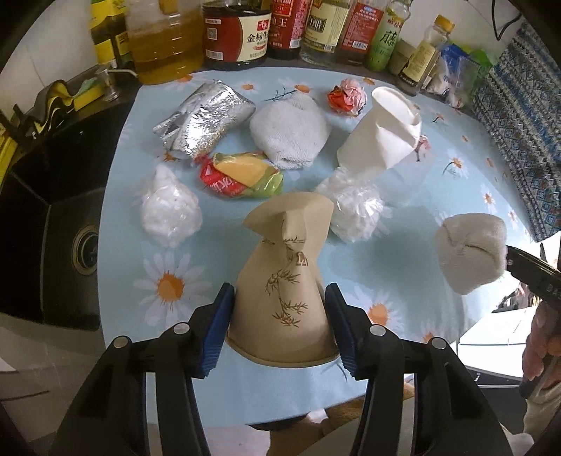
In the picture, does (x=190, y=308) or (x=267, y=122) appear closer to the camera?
(x=190, y=308)

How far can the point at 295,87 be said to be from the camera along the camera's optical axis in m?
0.25

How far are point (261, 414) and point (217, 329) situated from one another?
0.11 m

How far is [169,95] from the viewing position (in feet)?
0.73

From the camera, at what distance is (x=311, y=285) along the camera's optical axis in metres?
0.09

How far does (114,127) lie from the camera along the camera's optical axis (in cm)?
22.8

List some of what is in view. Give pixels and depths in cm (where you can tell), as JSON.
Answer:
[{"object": "crushed white paper cup", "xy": [382, 140], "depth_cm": 15.3}, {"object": "foil wrapper", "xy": [203, 119], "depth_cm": 15.3}, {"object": "crumpled brown paper cup", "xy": [284, 266], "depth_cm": 9.6}, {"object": "black sink", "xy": [63, 224]}, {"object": "pink-red crumpled wrapper", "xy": [345, 96], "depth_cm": 21.3}, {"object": "white towel wad", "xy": [290, 133], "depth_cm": 17.7}]

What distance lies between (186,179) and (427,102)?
48.7 centimetres

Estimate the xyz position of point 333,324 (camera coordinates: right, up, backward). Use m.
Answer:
(0.025, -0.043, -0.094)

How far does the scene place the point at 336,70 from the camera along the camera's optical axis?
0.29 meters

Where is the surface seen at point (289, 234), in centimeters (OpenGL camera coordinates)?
(0.3, 0.0, -9.2)

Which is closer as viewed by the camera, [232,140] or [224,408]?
[224,408]

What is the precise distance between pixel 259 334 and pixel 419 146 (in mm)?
197

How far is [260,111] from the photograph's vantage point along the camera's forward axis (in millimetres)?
182

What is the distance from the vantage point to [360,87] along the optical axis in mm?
213

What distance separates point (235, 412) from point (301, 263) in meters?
0.14

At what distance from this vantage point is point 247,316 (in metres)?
0.10

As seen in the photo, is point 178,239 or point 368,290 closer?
point 178,239
